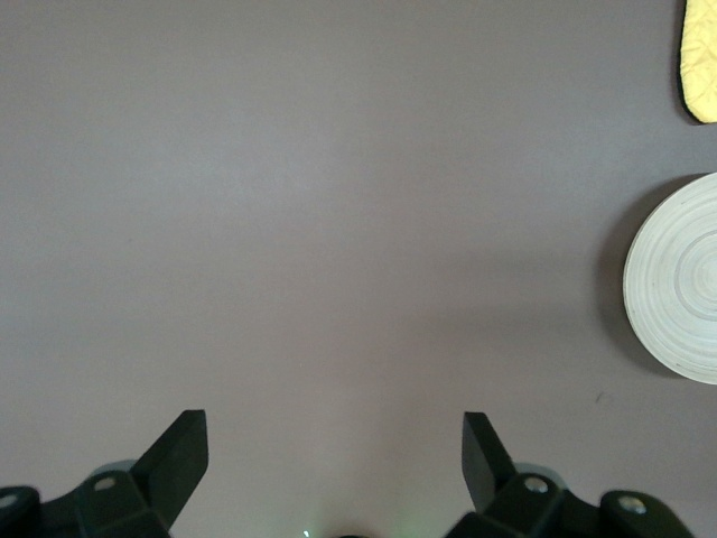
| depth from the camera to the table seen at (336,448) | 69.7 centimeters |
